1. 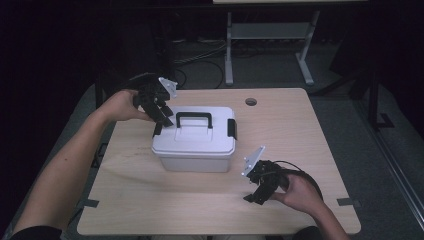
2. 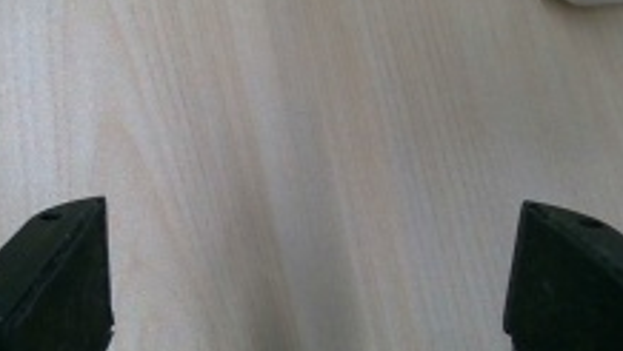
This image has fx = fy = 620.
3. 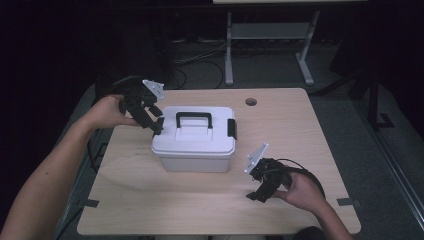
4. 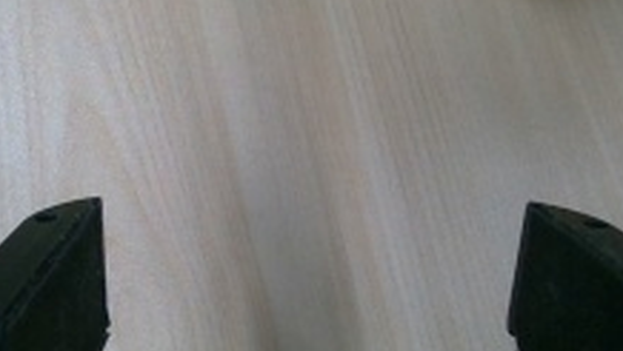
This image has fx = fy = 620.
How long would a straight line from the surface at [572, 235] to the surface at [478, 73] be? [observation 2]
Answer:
around 9 centimeters
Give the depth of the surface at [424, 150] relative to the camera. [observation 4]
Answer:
around 17 centimeters
